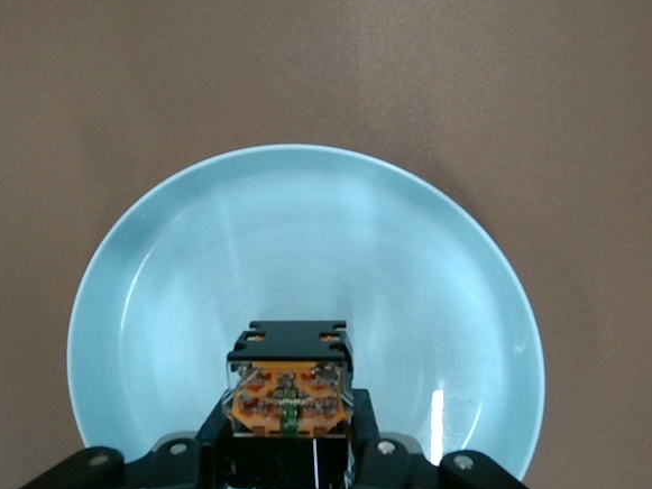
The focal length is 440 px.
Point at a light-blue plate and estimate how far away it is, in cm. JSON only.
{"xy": [272, 231], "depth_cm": 17.6}
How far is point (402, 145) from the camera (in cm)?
16.9
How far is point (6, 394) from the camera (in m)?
0.203
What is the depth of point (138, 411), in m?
0.193
